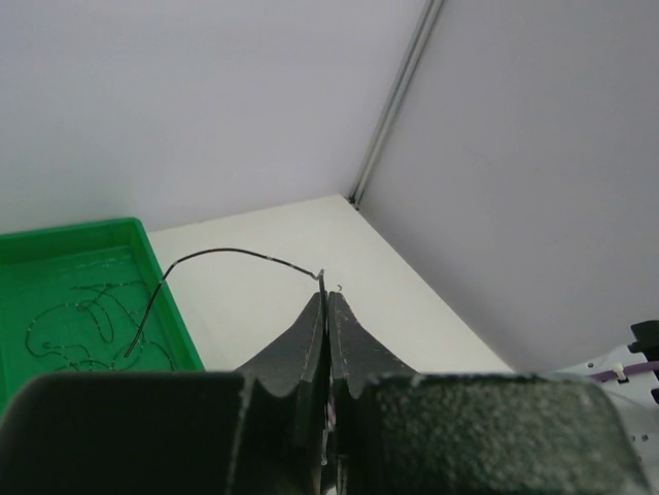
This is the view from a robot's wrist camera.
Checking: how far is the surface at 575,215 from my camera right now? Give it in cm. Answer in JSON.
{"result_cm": 73.5}

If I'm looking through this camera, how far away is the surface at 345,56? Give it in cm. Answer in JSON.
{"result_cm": 80.9}

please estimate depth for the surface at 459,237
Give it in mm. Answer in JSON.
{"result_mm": 938}

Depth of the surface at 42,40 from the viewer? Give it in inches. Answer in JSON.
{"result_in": 20.0}

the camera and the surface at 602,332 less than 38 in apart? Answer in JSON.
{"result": true}

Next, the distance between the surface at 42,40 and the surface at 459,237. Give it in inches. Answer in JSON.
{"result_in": 32.5}

